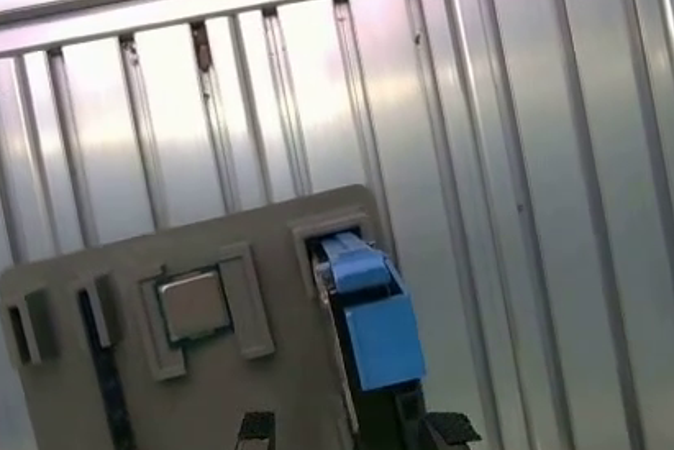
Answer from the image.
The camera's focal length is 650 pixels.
Two claims: the processor chip at (x=191, y=306) is to the left of the disk, or the processor chip at (x=191, y=306) is to the right of the disk, from the camera's view. Which direction appears in the false claim: left or right? Answer: right
In 'the disk is ___ the camera than the processor chip at (x=191, y=306)', which phrase, farther from or closer to, would make the sentence wrong? Answer: farther from
To widen the gap between the processor chip at (x=191, y=306) and the disk by nudging only the disk, which side of the disk do you touch, right or left, in the camera's view? Answer: left
Switching sharp focus from the disk to the processor chip at (x=191, y=306), should the focus distance move farther or nearer? Answer: farther
